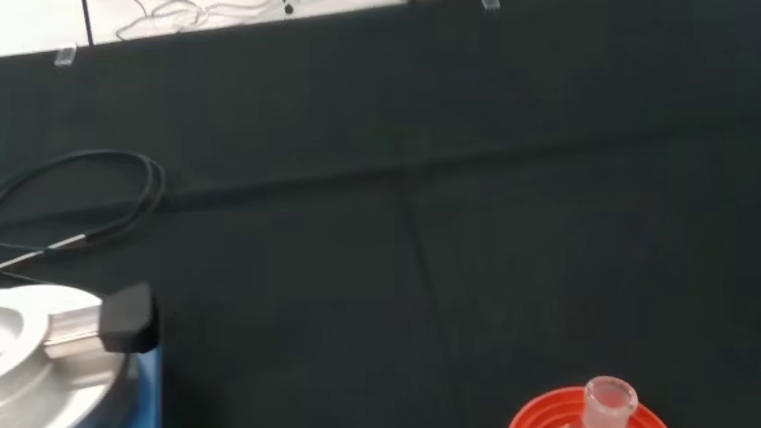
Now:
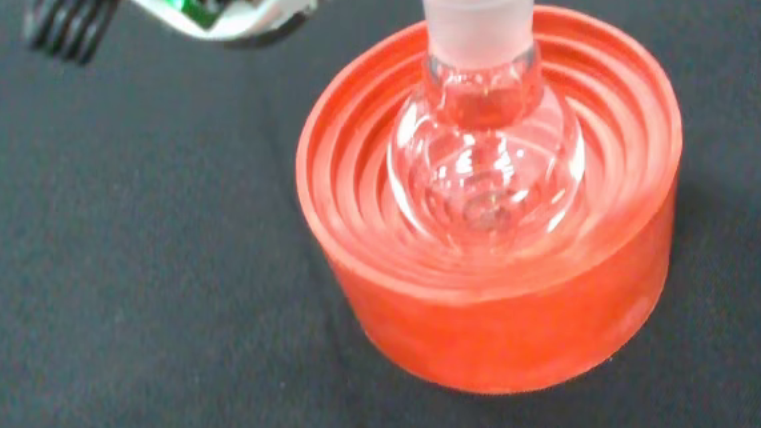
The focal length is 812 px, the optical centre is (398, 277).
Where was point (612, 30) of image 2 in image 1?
[658, 420]
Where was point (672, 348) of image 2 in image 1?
out of view
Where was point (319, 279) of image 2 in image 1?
out of view
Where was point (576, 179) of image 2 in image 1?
out of view
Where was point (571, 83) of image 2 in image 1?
out of view
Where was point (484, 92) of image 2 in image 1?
out of view
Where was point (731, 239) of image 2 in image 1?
out of view
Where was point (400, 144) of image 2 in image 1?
out of view
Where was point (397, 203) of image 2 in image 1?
out of view
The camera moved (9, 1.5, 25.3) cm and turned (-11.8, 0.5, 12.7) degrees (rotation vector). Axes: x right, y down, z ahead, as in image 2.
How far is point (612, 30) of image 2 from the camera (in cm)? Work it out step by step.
Same point in image 1: (658, 420)
Lens distortion: small
With the camera's turn undone = (658, 420) rotated by (11.8, -0.5, -12.7) degrees = (655, 193)
Shift in y = 193 - 30 = 163 px
Pixels from centre = 193 - 277 = -84 px
Depth = (focal length × move down - pixels from centre × move ahead) / shift = (812 × 1.5 - (-84) × 25.3) / 163 = (1218 - (-2125.2)) / 163 = 3343.2 / 163 = 20.5 cm
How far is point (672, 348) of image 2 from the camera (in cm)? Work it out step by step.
Same point in image 1: out of view, so can't triangulate
Depth by eye ≈ 21.2 cm
